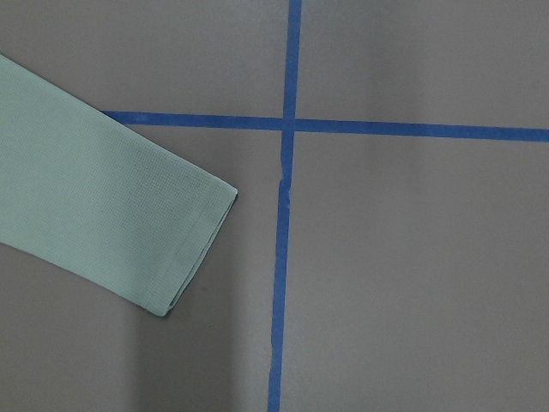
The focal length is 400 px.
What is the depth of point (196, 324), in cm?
33.4
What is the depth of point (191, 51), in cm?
32.4
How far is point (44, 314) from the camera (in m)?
0.338
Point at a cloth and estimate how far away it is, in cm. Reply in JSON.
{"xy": [99, 202], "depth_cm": 33.2}
